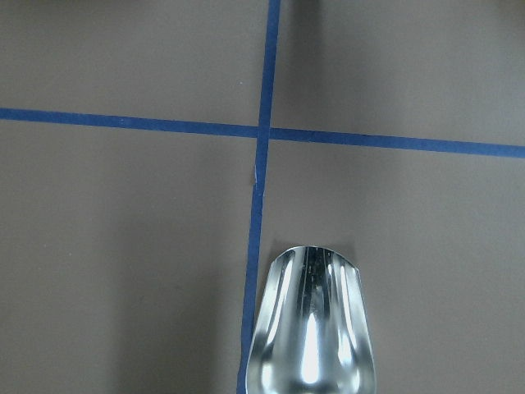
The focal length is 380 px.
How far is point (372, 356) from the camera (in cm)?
31.6
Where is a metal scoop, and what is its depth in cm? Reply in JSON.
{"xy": [315, 329], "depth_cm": 30.9}
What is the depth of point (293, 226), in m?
0.33
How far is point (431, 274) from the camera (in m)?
0.33
